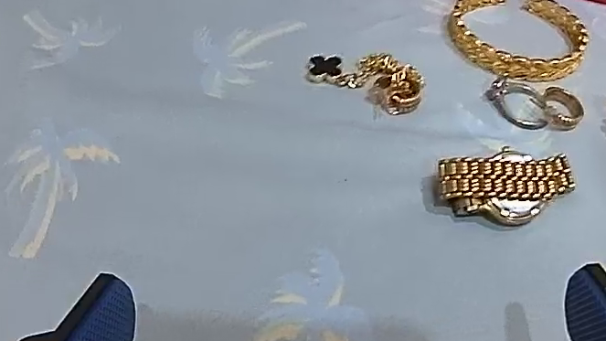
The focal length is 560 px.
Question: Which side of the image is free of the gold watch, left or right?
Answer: left

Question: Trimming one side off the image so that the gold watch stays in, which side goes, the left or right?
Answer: left

